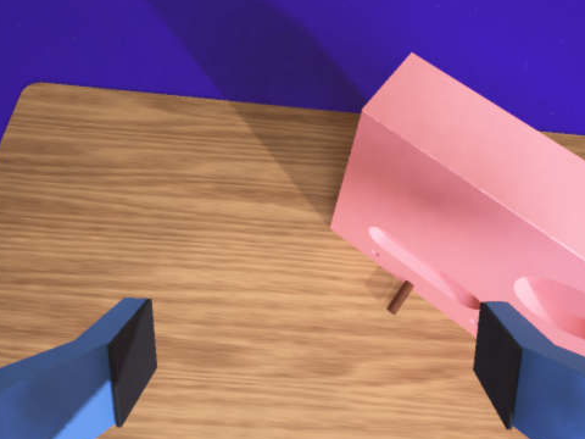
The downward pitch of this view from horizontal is 71°.
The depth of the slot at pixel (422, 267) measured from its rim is 0.8 centimeters.
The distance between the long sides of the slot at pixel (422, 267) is 3.0 centimeters.
